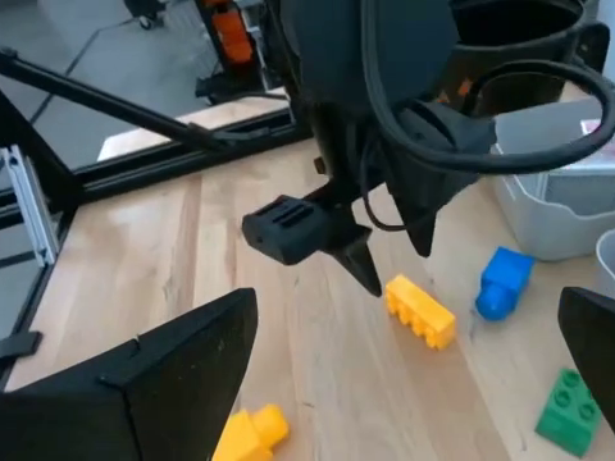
<question>Suppose the yellow block located at (255, 430) is to be moved into the orange block located at (420, 313)'s column of the photo. Is the needed shift toward the right?</question>
<answer>yes</answer>
<question>Splitting the photo down the middle, which half would be wrong to throw away if the green block located at (572, 415) is needed, right or left?</question>
<answer>right</answer>
<question>In the camera image, which way does the gripper travel when it goes straight from the yellow block located at (255, 430) over to the green block located at (572, 415): left or right?</question>
<answer>right</answer>
<question>Which border of the image, left or right, is nearer to the orange block located at (420, 313)?</question>
<answer>right</answer>
